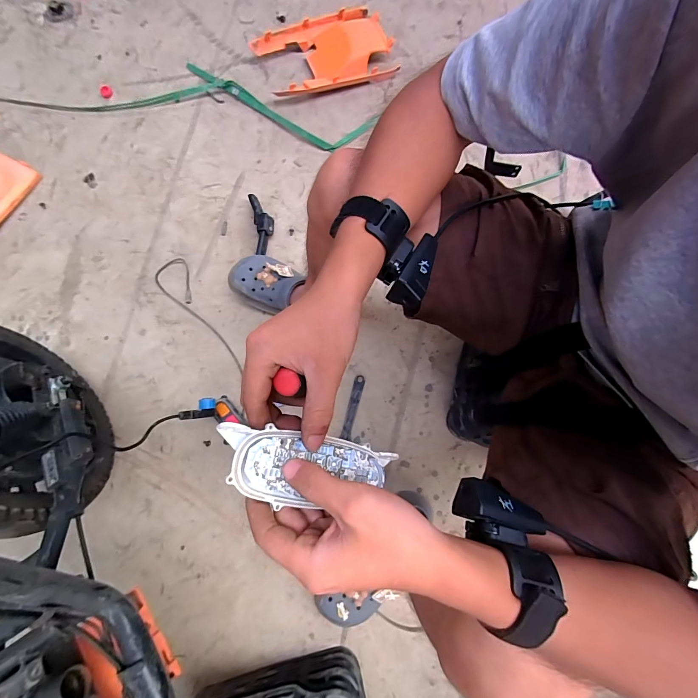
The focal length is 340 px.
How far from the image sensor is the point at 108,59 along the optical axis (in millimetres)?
1012

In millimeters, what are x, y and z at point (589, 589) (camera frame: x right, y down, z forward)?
(161, 161, 229)

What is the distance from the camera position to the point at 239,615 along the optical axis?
668 millimetres

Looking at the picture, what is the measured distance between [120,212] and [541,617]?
3.625ft

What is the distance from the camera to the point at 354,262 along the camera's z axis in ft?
0.868

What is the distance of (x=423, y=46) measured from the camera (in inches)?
40.45

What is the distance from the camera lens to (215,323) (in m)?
0.801

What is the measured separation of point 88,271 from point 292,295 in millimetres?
555

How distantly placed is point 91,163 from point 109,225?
8.00 inches

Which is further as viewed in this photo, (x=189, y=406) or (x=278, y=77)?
(x=278, y=77)

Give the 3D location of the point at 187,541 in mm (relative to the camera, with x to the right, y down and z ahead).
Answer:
(-327, 390, 691)

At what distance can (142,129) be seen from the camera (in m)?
0.954

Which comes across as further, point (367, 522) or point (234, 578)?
point (234, 578)

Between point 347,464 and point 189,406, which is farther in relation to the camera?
point 189,406

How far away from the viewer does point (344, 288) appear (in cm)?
25.9

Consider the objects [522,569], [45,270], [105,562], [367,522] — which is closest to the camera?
[367,522]

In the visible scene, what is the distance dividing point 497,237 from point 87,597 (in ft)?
2.046

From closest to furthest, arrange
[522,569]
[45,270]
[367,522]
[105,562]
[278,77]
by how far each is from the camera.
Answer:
[367,522], [522,569], [105,562], [45,270], [278,77]

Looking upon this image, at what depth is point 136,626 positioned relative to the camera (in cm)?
42.6

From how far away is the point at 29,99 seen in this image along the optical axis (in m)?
0.991

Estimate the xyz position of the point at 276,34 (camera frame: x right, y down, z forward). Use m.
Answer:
(-0.210, -0.913, 0.994)

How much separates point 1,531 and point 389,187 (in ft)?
2.140

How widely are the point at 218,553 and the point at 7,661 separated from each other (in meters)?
0.326
